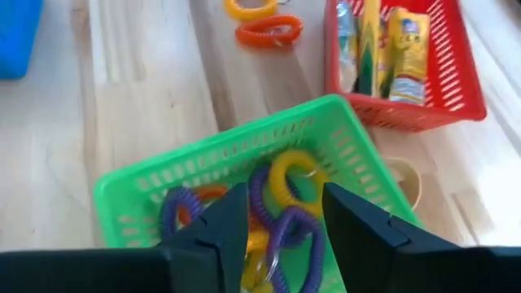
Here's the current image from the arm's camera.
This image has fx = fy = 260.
Operator: Looking at the picture, is the blue basket located at (20,11) to the right or to the left of the fingertips?
Robot: left
Operator: With respect to the gripper's fingertips, which is farther: the green basket located at (317,127) or the red basket located at (454,104)?
Robot: red basket
Operator: In this photo, would you say the blue basket located at (20,11) is down or up from the red basket located at (454,104)?
Robot: up
